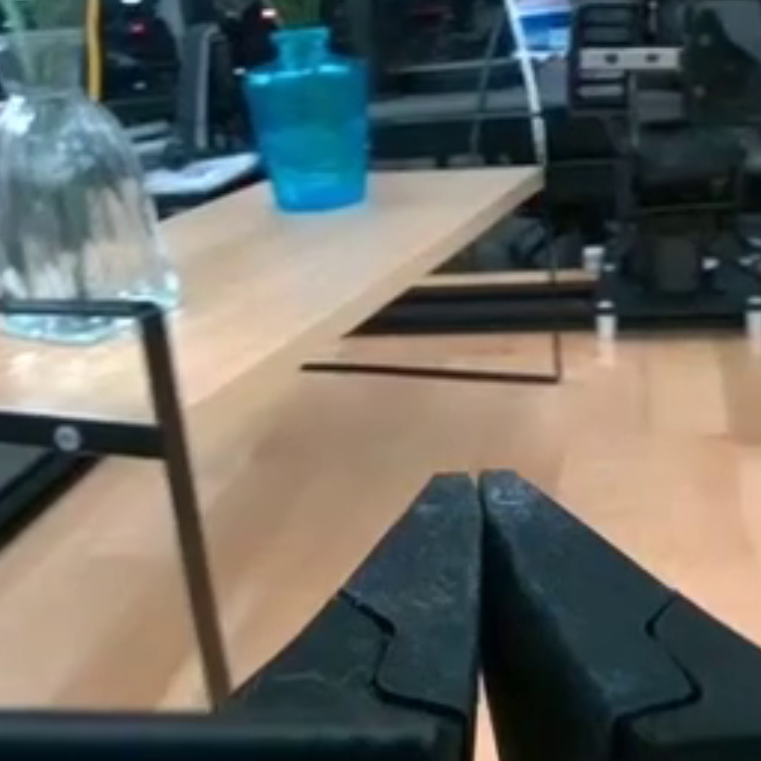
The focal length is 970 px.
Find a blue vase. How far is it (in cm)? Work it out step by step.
Location: (305, 91)
Edge pixels: (256, 121), (366, 117)
Size in the image = √((366 - 256)² + (121 - 117)²) = 110 px
True size ≈ 6.3 cm
Distance from the camera = focal length × true size / size in the image = 970 × 6.3 / 110 = 55.6 cm
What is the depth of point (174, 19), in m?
3.399
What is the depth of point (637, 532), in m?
0.472
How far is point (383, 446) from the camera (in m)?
0.603
